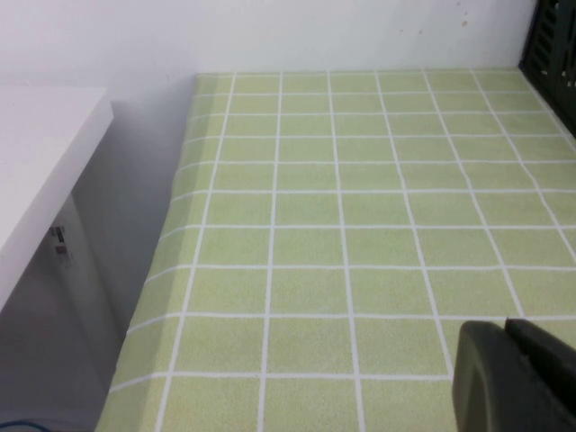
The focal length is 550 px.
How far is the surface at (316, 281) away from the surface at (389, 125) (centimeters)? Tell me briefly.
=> ~22cm
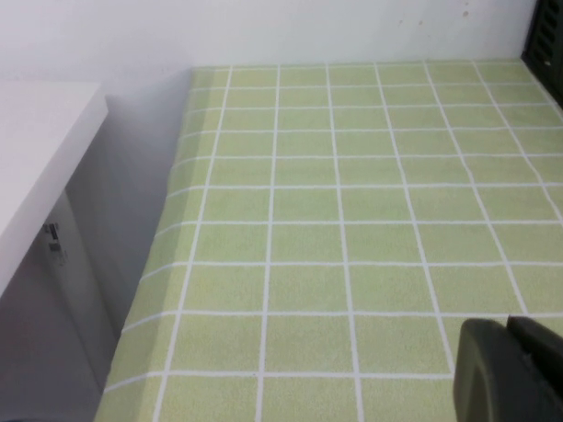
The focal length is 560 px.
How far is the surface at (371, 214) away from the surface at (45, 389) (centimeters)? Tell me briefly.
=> ~68cm
